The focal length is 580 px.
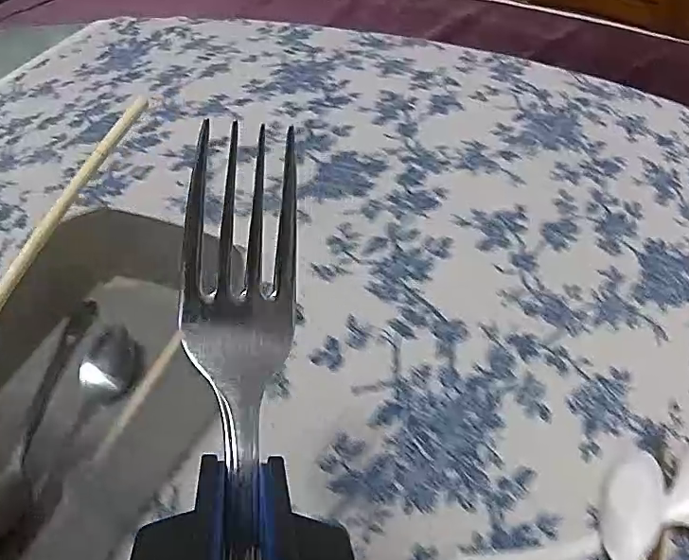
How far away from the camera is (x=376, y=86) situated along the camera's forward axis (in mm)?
507

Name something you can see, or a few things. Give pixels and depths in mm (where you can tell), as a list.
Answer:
- pale chopstick [40, 237]
- fork [242, 301]: 142 mm
- tray [113, 244]: 315 mm

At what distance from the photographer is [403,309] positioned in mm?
313

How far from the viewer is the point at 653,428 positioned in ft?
0.850

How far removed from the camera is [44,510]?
22.9 cm

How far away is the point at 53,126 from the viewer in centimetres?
49.3

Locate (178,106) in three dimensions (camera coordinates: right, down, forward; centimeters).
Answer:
(-14.4, -15.9, 49.5)

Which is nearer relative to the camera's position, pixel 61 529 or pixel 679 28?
pixel 61 529

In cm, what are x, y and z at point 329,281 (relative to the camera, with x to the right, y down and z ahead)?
(-0.8, 0.1, 33.2)

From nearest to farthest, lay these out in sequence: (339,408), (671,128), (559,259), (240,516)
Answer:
1. (240,516)
2. (339,408)
3. (559,259)
4. (671,128)

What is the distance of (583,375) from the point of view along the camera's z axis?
0.280m

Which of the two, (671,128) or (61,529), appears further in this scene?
(671,128)

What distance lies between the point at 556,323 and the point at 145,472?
22.7 cm

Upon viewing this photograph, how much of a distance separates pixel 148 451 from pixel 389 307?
146mm

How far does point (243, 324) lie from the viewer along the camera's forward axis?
0.453 ft

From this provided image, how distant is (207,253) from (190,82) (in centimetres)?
43.2

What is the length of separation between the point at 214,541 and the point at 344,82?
0.478 metres

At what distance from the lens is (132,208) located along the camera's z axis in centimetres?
38.9
